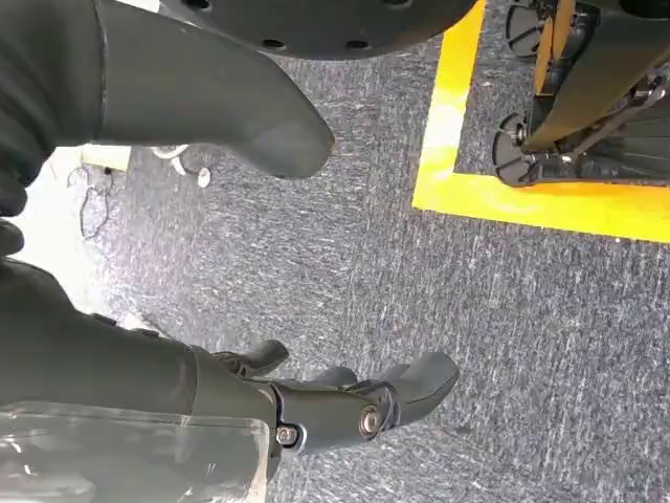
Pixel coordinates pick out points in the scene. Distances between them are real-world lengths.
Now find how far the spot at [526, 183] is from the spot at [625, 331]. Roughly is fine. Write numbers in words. nineteen centimetres
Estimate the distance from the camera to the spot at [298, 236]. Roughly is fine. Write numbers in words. seventy-nine centimetres
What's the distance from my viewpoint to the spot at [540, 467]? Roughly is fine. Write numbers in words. fifty-one centimetres
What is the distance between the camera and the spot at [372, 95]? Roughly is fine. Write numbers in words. seventy centimetres
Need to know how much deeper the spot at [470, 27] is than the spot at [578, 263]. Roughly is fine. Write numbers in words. ten centimetres
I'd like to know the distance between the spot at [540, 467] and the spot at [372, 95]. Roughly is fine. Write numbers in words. fifty-five centimetres
